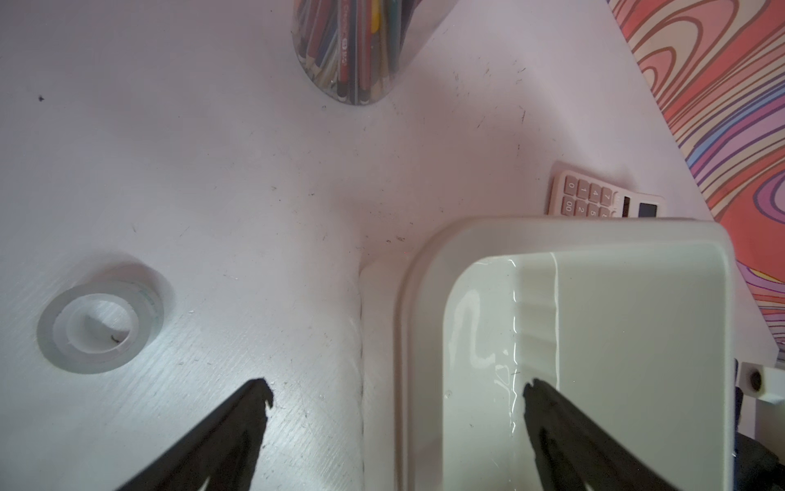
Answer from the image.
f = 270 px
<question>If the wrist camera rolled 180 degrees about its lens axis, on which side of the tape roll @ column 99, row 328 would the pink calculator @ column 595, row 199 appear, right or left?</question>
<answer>Left.</answer>
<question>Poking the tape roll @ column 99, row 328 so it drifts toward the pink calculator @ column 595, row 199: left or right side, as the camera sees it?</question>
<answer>Left.</answer>
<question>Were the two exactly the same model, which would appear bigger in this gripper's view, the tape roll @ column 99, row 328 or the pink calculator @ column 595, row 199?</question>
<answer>The tape roll.</answer>
